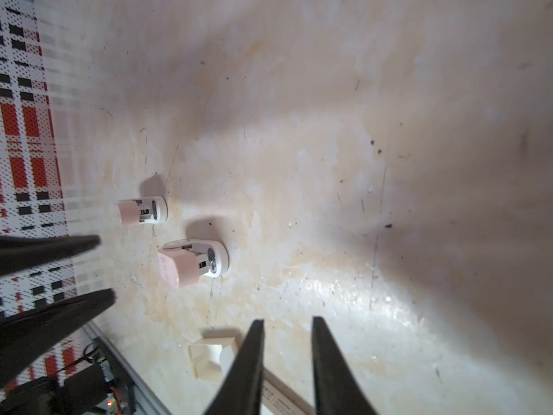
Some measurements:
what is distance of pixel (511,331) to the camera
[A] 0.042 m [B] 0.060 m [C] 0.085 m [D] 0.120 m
[C] 0.085 m
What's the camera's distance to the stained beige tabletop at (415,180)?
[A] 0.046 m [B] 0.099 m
[B] 0.099 m
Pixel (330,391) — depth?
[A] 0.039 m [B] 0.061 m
[B] 0.061 m
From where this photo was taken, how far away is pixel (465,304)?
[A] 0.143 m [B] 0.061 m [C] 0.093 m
[C] 0.093 m
